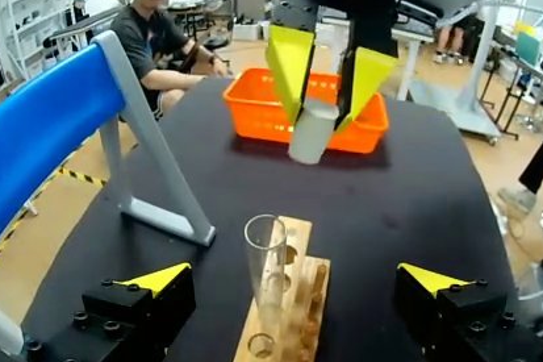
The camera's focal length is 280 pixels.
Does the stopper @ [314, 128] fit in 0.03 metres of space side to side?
yes

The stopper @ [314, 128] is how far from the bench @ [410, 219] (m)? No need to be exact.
0.35 metres

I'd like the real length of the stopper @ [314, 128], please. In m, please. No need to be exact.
0.03 metres

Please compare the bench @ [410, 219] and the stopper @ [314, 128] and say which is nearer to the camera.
the stopper

